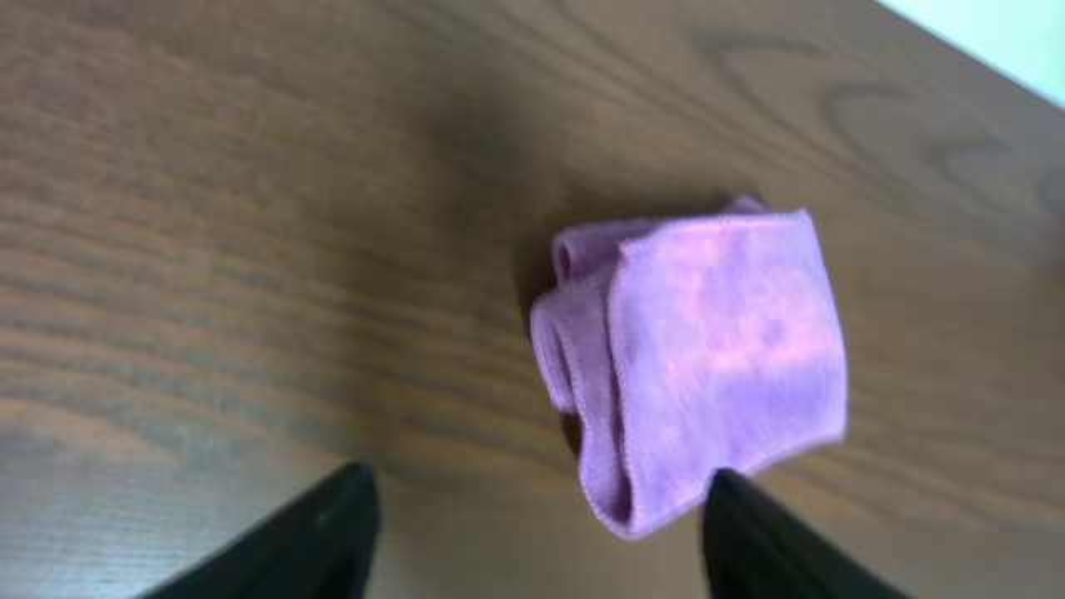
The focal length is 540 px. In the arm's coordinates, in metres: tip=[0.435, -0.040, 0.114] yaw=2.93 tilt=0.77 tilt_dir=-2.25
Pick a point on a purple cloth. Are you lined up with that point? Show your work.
Purple cloth: at (686, 323)
Spot straight below the gripper: (403, 451)
Error right in the image ≈ 0.099 m
Error up in the image ≈ 0.051 m
Image right, in the arm's axes = (cos(yaw), sin(yaw)) = (cos(2.93), sin(2.93)) = (-0.978, 0.210)
Image up, in the arm's axes = (-sin(yaw), cos(yaw)) = (-0.210, -0.978)
Move = error right × image right + error up × image up = 0.099 × (-0.978, 0.210) + 0.051 × (-0.210, -0.978) = (-0.108, -0.029) m
Goal = tip + move = (0.435, -0.040) + (-0.108, -0.029) = (0.327, -0.069) m
Distance to move = √((-0.108)² + (-0.029)²) = 0.112 m
Lined up (within 0.02 m)? 0.112 ≥ 0.02, so no
